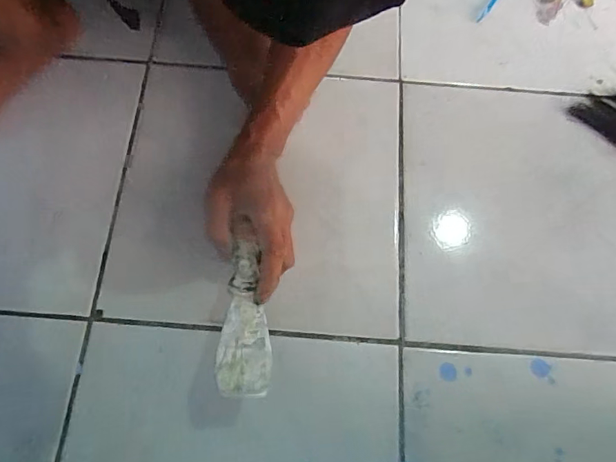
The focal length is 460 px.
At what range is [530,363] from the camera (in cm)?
44.5

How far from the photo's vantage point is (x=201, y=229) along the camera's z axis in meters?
0.483

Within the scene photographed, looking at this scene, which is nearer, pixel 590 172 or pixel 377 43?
pixel 590 172

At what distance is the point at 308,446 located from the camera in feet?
1.385

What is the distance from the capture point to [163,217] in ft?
1.595

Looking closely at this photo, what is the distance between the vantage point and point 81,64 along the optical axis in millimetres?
526

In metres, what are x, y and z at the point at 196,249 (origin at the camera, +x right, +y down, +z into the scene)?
(-0.117, 0.019, 0.477)

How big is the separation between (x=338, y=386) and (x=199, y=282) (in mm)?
171

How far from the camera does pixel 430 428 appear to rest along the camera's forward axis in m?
0.429

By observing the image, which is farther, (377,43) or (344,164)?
(377,43)

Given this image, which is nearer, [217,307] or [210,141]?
[217,307]

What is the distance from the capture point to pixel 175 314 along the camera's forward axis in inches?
17.94

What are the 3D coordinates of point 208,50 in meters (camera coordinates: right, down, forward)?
(-0.120, -0.218, 0.537)

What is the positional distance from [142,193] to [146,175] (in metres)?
0.022

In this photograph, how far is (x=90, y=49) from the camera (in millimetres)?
537

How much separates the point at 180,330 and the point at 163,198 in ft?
0.470

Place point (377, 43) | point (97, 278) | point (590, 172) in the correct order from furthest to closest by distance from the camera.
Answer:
point (377, 43) > point (590, 172) > point (97, 278)

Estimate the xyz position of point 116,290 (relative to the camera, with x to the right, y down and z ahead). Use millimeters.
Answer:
(-193, 60, 459)

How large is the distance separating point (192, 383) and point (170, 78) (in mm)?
343

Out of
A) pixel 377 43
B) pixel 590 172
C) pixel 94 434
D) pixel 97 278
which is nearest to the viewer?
pixel 94 434

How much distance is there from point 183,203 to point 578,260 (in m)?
0.421

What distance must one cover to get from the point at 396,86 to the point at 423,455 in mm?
395

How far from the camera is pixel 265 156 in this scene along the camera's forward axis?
0.436m
